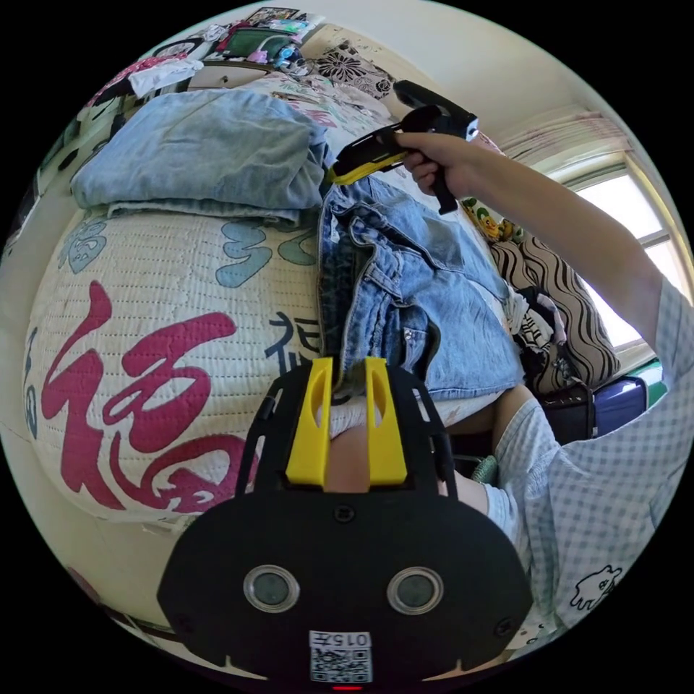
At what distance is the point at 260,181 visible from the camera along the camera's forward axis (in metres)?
0.131

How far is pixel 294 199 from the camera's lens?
0.510ft

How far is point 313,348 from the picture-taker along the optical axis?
177 millimetres

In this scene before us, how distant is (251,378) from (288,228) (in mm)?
169

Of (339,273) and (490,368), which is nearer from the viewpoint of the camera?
(339,273)

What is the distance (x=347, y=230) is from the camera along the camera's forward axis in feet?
0.665

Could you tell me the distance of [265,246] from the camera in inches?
6.93

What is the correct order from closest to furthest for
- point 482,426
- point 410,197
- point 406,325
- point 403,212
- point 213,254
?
point 213,254 → point 406,325 → point 403,212 → point 410,197 → point 482,426

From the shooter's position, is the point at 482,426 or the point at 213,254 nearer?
the point at 213,254

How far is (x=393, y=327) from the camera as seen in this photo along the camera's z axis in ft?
0.694

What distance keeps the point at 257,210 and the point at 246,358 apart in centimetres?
14.5

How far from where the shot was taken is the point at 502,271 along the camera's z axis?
0.997m

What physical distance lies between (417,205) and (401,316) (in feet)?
1.224

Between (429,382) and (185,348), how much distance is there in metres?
0.250

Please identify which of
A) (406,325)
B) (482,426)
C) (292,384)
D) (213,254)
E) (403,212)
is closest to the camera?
(292,384)

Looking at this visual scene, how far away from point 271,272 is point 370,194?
0.788 ft

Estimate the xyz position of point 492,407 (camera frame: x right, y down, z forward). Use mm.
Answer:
(481, 183, 573)

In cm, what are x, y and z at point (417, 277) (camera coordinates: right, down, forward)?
(9.1, -10.4, 25.7)

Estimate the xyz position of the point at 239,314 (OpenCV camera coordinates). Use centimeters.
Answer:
(-8.8, -3.1, 14.5)

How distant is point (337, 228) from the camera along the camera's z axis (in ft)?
0.647

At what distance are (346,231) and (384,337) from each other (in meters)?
0.126

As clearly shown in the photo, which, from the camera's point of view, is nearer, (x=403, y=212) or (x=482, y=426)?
(x=403, y=212)

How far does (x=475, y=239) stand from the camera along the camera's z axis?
786 millimetres
